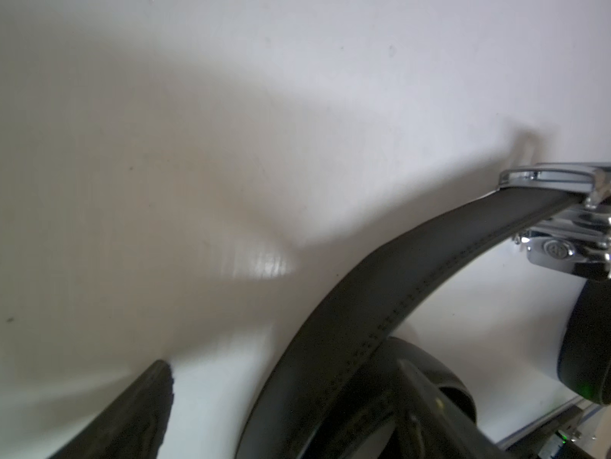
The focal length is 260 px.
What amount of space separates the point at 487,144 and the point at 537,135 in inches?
1.89

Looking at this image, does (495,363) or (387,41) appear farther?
(495,363)

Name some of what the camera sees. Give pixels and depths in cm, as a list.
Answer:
- chrome buckle (564, 250): 16.3 cm

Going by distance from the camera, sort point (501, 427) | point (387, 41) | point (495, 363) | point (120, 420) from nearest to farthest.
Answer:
point (120, 420)
point (387, 41)
point (495, 363)
point (501, 427)

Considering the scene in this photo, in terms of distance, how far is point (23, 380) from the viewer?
0.230 ft

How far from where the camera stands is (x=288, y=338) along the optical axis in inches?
4.59

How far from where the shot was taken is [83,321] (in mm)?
74

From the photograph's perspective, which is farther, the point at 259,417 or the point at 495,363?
the point at 495,363

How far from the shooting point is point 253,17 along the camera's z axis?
7.3 centimetres

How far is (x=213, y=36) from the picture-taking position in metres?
0.070

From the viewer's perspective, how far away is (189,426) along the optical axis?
10.4cm

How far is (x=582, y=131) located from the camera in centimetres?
18.7

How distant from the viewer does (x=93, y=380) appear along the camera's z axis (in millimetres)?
80

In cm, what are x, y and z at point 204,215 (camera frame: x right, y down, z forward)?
(-3.4, -0.5, 8.3)

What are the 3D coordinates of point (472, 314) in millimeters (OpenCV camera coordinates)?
(114, 55, 188)

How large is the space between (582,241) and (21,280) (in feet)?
0.819

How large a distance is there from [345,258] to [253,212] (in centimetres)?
4.9

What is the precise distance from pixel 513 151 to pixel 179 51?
0.569 ft
